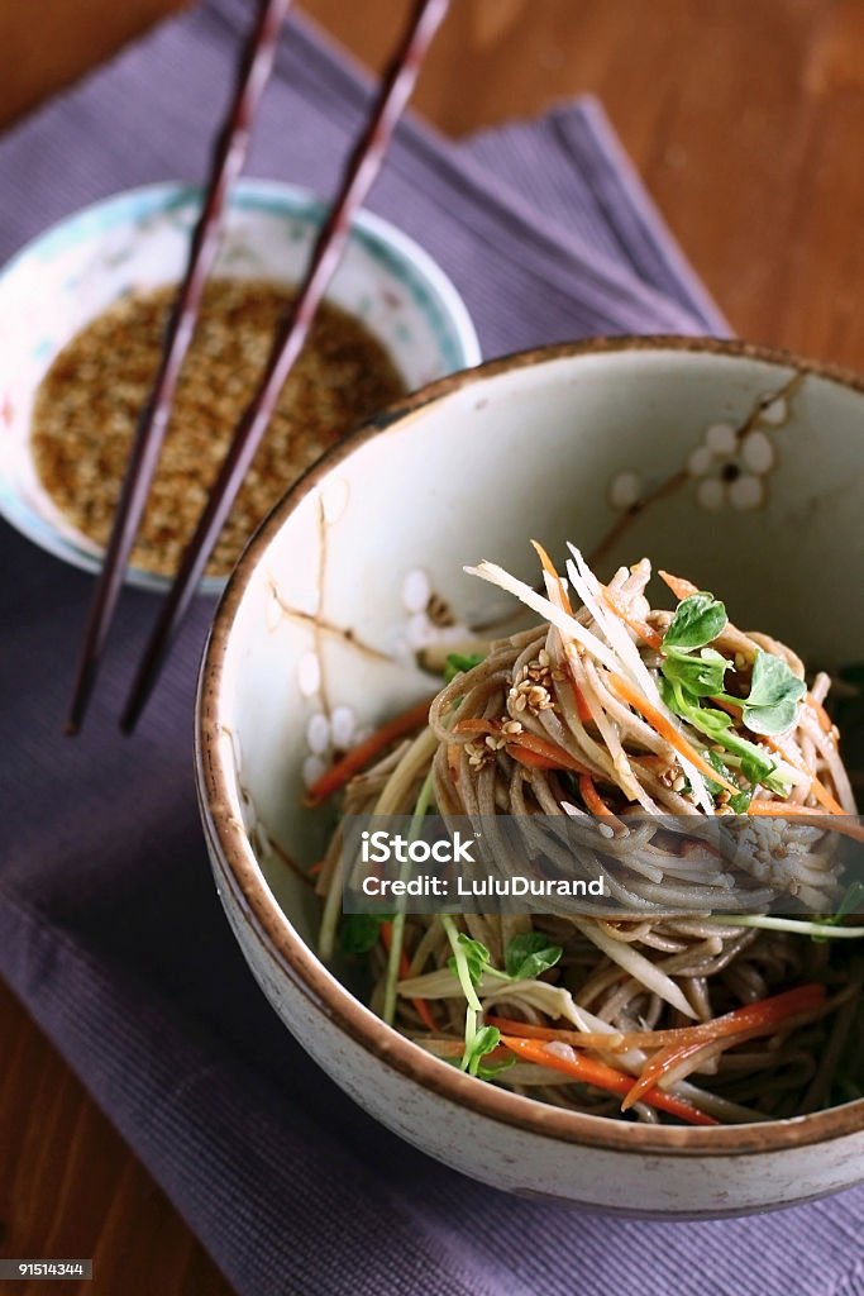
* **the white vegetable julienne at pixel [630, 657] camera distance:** 0.420 m
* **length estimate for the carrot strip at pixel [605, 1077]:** 0.046 m
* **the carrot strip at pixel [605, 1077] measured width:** 0.004 m
